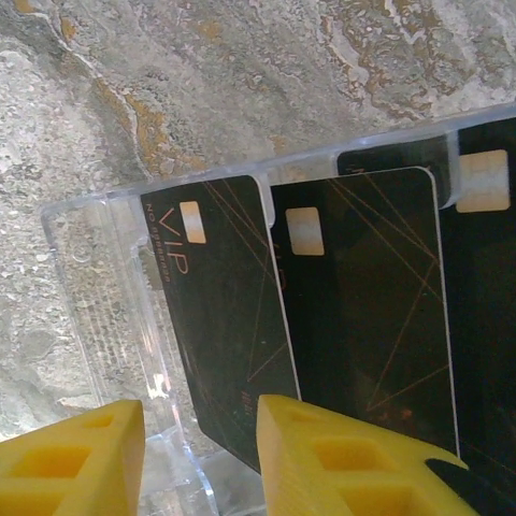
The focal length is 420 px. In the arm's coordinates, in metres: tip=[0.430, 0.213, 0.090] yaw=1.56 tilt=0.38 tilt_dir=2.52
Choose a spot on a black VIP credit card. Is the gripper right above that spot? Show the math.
Black VIP credit card: at (357, 237)
Spot straight below the gripper: (159, 327)
Offset right in the picture ≈ 0.032 m
Offset up in the picture ≈ 0.039 m
Picture right, in the arm's axes = (cos(yaw), sin(yaw)) = (cos(1.56), sin(1.56)) = (0.011, 1.000)
Picture up, in the arm's axes = (-sin(yaw), cos(yaw)) = (-1.000, 0.011)
Move = offset right × picture right + offset up × picture up = 0.032 × (0.011, 1.000) + 0.039 × (-1.000, 0.011) = (-0.039, 0.032) m
Target = tip + move = (0.430, 0.213) + (-0.039, 0.032) = (0.391, 0.245) m
Length of the move = √((-0.039)² + 0.032²) = 0.050 m
Lined up (within 0.02 m)? 0.050 ≥ 0.02, so no
